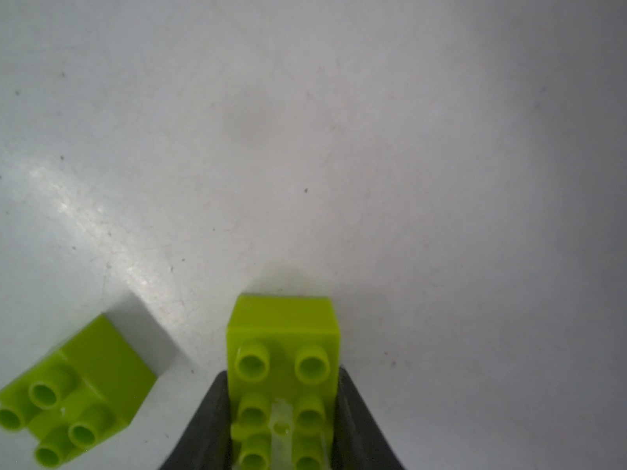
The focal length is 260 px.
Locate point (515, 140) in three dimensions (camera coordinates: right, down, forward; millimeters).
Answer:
(58, -26, 84)

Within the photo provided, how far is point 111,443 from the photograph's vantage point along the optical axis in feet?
0.33

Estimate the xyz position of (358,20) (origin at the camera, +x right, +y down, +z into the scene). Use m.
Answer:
(0.011, -0.053, 0.072)

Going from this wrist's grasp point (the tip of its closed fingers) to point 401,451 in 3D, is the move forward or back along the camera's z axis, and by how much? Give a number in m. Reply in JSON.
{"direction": "forward", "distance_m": 0.017}

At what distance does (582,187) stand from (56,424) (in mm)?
178

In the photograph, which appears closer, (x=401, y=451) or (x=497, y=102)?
(x=497, y=102)

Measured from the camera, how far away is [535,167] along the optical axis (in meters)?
0.09

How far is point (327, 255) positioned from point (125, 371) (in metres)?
0.08

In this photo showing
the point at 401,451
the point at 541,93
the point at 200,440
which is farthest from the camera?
the point at 401,451

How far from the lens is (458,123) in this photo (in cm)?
8.1

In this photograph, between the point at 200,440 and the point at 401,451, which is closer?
the point at 200,440

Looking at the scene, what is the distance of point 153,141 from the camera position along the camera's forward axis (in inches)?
2.92

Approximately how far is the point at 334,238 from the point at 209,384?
7.1 cm

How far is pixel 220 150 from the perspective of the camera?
77 millimetres

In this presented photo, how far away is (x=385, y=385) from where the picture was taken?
103 mm

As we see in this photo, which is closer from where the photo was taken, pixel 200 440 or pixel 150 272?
pixel 200 440

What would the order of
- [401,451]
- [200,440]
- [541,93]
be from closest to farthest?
[200,440] < [541,93] < [401,451]

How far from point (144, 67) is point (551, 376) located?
0.17 m

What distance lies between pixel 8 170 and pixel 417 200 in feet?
0.42

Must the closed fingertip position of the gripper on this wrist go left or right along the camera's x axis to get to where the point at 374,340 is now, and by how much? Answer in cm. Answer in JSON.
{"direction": "right", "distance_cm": 3.3}

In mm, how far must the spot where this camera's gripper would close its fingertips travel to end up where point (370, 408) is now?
37

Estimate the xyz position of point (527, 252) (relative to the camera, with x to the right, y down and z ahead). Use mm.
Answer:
(67, 5, 94)

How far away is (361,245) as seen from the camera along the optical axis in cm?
8.9

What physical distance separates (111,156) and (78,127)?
0.039 ft

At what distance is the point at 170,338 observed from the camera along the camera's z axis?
9.1 centimetres

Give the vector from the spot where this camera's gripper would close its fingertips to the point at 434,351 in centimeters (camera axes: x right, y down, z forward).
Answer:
(5.4, -1.1, 0.7)

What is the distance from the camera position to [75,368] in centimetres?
7.2
